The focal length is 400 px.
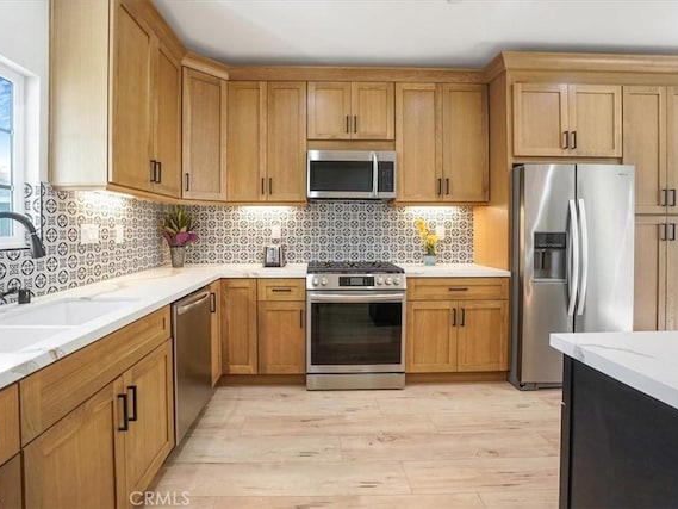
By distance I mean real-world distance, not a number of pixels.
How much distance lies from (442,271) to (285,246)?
4.56 feet

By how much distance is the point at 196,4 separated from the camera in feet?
7.83

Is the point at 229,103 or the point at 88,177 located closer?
the point at 88,177

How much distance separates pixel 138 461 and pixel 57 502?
54 cm

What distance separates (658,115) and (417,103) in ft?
6.17

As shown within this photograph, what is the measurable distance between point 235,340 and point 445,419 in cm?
160

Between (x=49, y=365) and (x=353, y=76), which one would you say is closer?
(x=49, y=365)

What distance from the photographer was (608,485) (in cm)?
99

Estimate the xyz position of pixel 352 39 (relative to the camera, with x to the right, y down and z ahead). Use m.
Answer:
(0.09, -1.55, 2.87)

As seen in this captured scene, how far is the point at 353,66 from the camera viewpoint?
10.7 ft

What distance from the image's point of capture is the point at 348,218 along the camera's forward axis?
362 cm

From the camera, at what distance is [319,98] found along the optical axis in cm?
326

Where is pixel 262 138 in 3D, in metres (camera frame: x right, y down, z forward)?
(-0.63, -0.95, 3.25)

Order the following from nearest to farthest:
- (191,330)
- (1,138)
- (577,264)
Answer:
1. (1,138)
2. (191,330)
3. (577,264)

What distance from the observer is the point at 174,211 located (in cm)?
347

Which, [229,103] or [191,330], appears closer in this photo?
[191,330]

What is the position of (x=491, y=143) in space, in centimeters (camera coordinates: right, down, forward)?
(127, -93, 335)

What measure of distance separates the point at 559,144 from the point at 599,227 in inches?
27.6

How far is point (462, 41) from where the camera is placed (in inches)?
115

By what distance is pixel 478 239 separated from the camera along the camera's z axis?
11.9 ft

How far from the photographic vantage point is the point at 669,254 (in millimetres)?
3198

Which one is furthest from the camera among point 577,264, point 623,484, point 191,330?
point 577,264

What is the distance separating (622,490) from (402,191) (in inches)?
104
